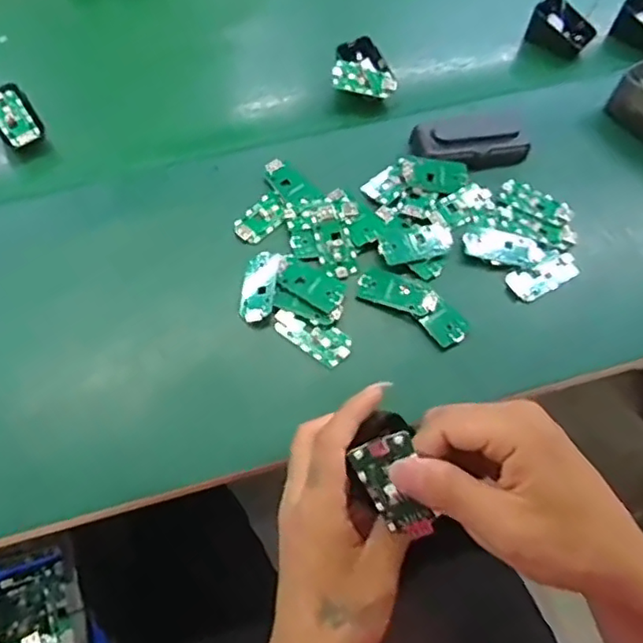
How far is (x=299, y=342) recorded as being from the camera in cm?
48.6

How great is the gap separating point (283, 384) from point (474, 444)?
0.200 meters

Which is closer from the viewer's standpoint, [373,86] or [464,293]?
[464,293]

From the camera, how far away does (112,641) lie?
497 mm

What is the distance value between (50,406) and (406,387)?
0.283 m

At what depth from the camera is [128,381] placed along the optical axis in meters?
0.474

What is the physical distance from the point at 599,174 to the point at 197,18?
1.936ft

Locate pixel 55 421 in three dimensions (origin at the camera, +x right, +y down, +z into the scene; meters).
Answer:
(-0.210, 0.078, 0.458)

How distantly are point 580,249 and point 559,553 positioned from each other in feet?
1.081

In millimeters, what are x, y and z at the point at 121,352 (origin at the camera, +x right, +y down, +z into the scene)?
(-166, 26, 485)

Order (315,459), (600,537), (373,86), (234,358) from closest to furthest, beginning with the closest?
(600,537) → (315,459) → (234,358) → (373,86)

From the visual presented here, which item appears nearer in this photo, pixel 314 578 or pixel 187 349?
pixel 314 578

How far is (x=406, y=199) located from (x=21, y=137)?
376 mm

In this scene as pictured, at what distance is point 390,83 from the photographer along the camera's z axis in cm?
60.5

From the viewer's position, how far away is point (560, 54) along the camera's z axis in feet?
2.214

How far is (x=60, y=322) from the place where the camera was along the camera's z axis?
0.496 metres

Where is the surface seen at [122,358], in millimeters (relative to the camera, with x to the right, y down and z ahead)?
(-165, 31, 482)

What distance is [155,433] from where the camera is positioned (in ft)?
1.500

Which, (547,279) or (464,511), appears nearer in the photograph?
(464,511)

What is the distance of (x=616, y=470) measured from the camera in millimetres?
1322

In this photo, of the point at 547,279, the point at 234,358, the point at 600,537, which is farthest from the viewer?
the point at 547,279

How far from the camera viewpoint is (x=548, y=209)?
22.23 inches

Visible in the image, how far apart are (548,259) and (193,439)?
33.5cm
